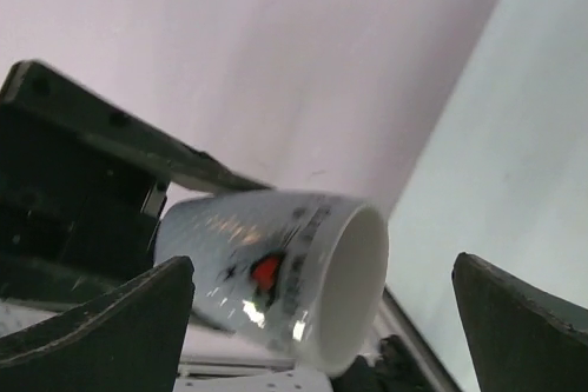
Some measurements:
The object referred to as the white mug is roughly 0.10 m long.
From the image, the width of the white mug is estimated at 0.06 m.
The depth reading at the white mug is 0.15 m.
